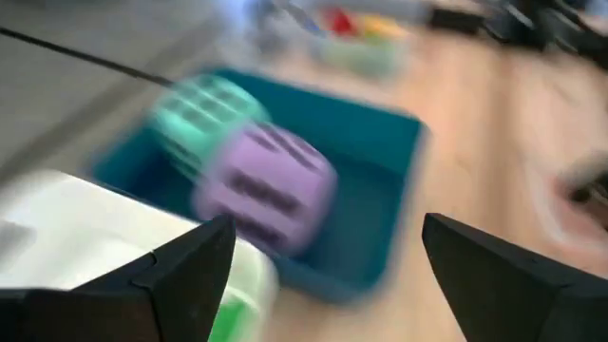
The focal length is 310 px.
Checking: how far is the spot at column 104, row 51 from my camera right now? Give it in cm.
Approx. 205.3 cm.
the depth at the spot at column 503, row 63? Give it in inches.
Approx. 18.9 in.
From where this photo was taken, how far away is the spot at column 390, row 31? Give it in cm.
Approx. 48.1 cm.
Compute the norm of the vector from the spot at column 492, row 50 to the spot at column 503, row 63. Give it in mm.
Approx. 38 mm.
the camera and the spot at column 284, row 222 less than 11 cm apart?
Nope.
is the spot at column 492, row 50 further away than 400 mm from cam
Yep.
